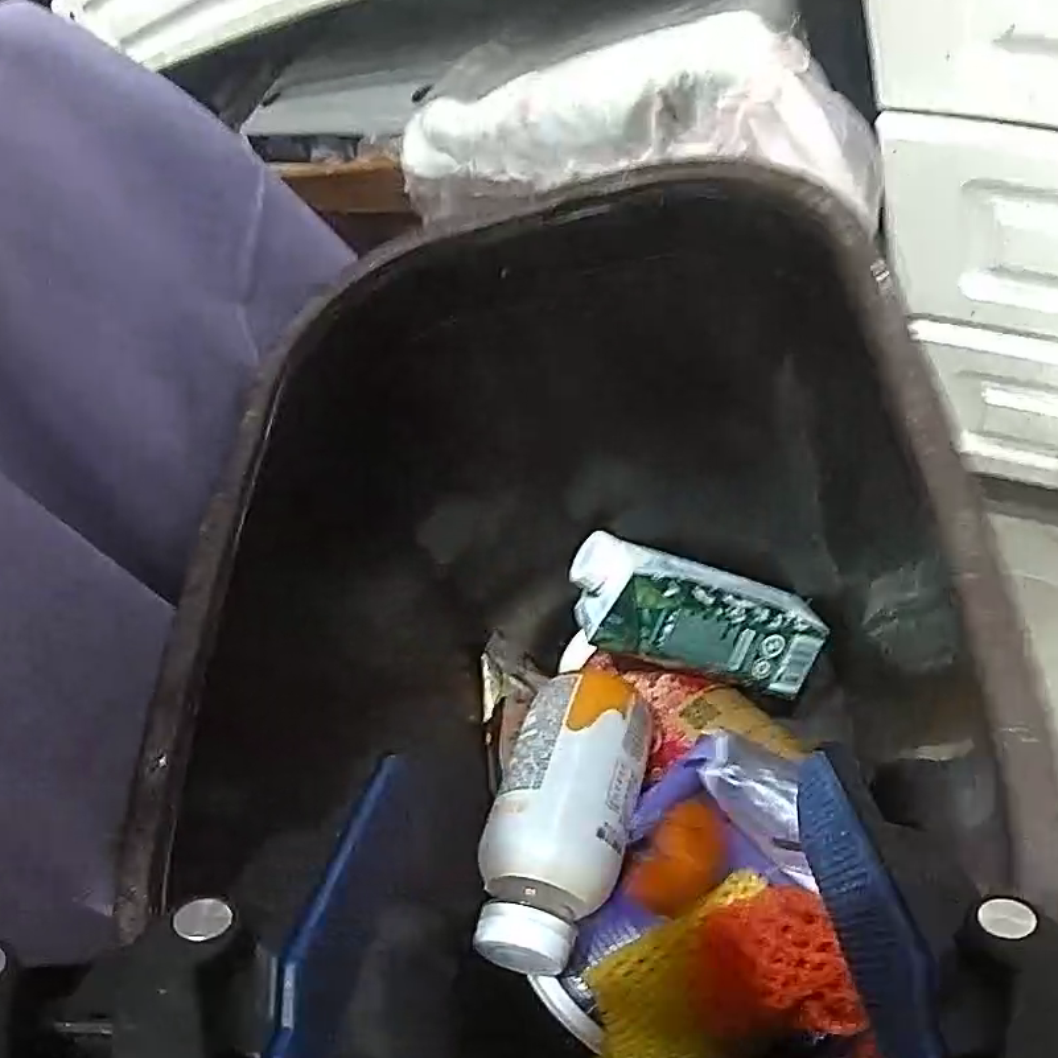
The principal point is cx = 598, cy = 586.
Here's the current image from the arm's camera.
Estimate the camera-relative 3D coordinates of the white bottle. Units: mm. Axes: x right, y up, z forward.
(-16, -106, 325)

in camera coordinates (x right, y up, z forward), what is the position of the purple wrapper? use mm.
(51, -89, 305)

